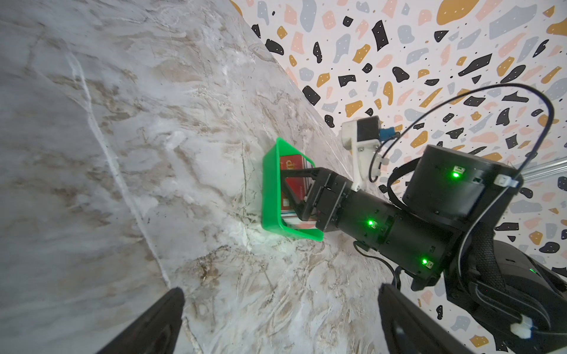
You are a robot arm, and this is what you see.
The green tray near column 272, row 224 sideways from the fingers: how far? Tell me briefly. From here, 0.009 meters to the left.
Looking down the gripper's axis, how far ahead of the tips is the green tray near column 272, row 224? Tell me briefly. 0.137 meters forward.
